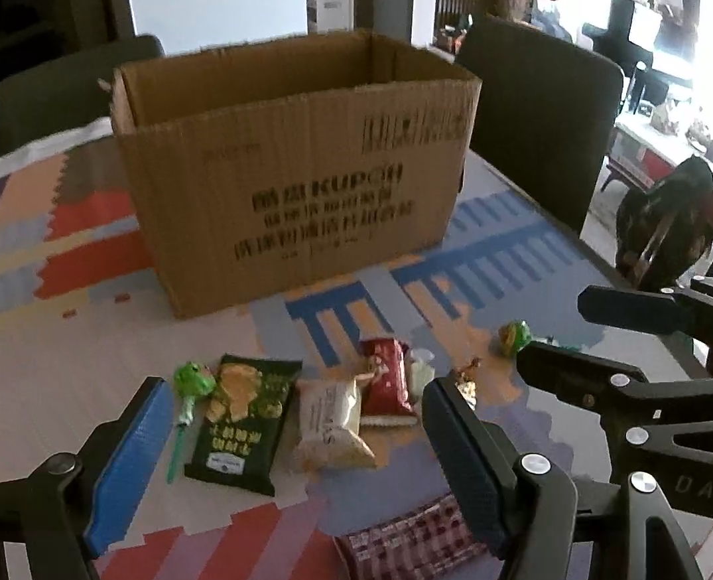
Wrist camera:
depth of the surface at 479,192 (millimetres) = 410
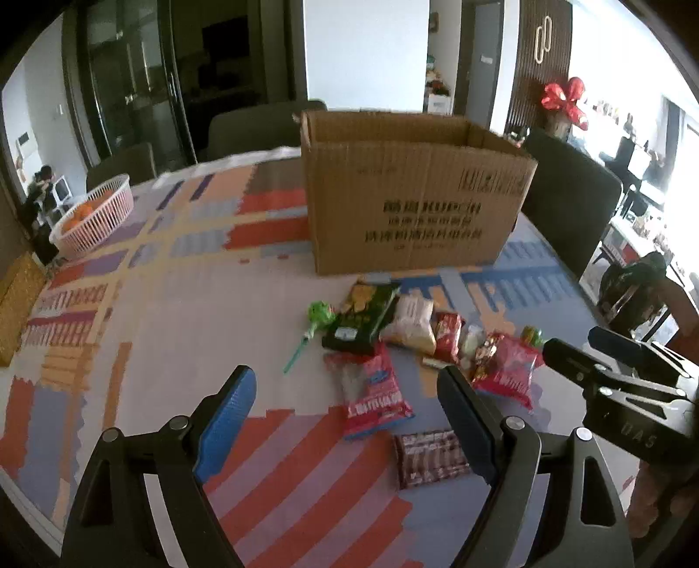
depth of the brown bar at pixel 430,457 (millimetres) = 168
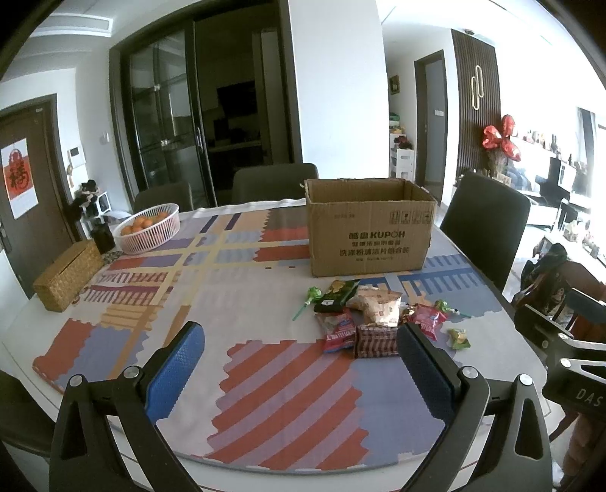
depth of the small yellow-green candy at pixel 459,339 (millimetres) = 264
